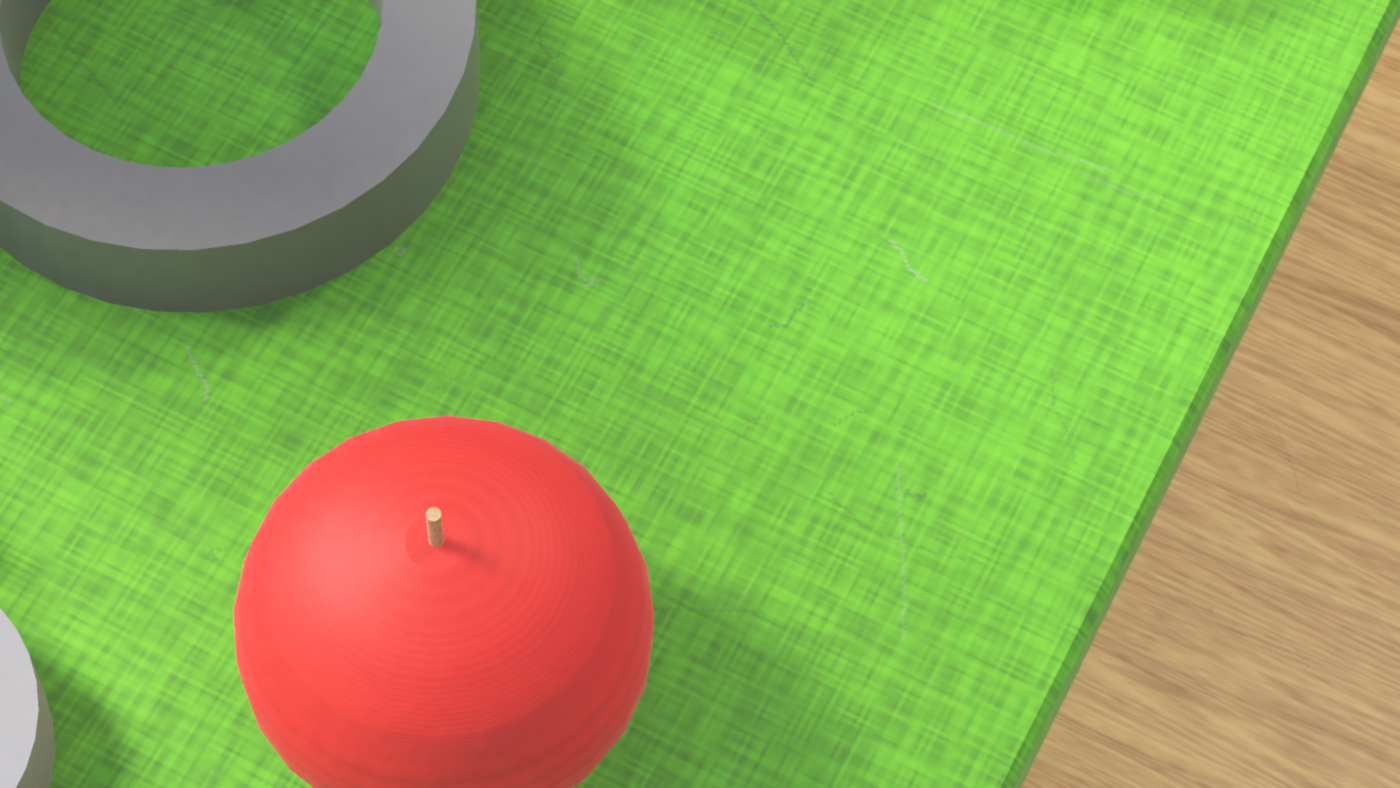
3D distance between the surface at <295, 457> and the surface at <1235, 553>:
33.5 inches.
camera depth of the surface at <454, 723>:
20.0 inches.
farther object (the surface at <535, 528> | the surface at <902, 191>):
The surface at <902, 191>.
the surface at <1235, 553> depth from viewpoint:
54.4 inches.
the surface at <1053, 418> distance from viewpoint:
23.8 inches.
